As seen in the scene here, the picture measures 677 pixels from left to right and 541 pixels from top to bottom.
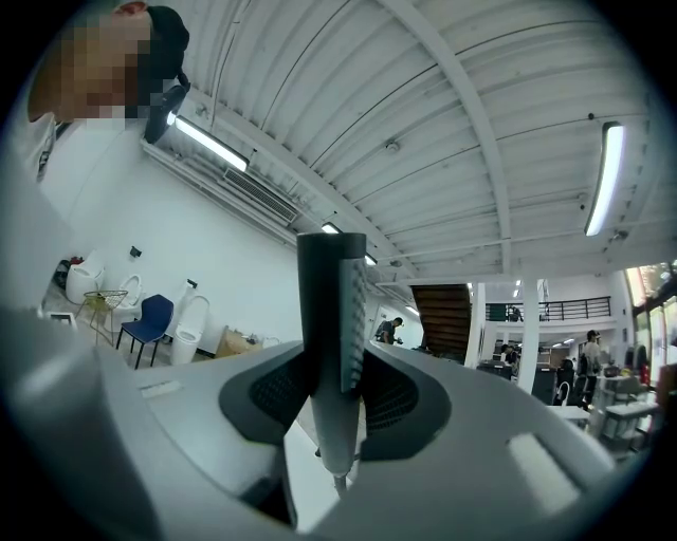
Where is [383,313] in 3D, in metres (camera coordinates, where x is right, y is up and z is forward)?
(1.459, -1.583, 5.026)

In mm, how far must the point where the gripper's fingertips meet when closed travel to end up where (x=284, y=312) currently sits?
3310

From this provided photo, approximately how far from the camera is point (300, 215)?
2.81 meters

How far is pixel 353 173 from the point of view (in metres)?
1.69

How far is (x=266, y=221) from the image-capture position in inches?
101.39

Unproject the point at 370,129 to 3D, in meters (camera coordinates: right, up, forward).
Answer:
(0.284, 1.214, 1.165)

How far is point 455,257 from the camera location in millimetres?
2392

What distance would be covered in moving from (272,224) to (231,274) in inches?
45.72

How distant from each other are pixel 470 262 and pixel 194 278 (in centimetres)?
470.1

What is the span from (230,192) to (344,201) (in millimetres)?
1867

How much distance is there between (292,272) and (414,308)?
13.409 ft

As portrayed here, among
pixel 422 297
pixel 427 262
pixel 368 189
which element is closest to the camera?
pixel 368 189

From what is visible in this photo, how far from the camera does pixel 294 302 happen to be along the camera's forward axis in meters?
3.25

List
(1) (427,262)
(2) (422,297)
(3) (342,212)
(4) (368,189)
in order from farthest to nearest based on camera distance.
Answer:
(2) (422,297)
(1) (427,262)
(3) (342,212)
(4) (368,189)

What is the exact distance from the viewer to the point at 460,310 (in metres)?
3.08

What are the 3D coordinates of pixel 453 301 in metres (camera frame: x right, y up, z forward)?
(2.613, -0.838, 3.164)

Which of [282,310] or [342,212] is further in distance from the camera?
[282,310]

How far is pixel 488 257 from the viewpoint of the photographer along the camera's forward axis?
6.688ft

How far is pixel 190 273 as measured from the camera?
2.11 m

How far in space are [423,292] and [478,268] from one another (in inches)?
60.22

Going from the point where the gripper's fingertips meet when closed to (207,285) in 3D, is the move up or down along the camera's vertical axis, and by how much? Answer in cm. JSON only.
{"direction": "down", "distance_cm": 30.1}

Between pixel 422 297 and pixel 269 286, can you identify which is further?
pixel 422 297

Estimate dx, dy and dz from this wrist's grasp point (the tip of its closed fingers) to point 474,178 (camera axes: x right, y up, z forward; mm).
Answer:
(1333, 907, 1066)

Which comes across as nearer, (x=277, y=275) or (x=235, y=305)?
(x=235, y=305)

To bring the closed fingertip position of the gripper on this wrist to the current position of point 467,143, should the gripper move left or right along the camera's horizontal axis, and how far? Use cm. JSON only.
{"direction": "right", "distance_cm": 109.0}

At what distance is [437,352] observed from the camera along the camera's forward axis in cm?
384.0

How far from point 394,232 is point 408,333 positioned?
5.30 meters
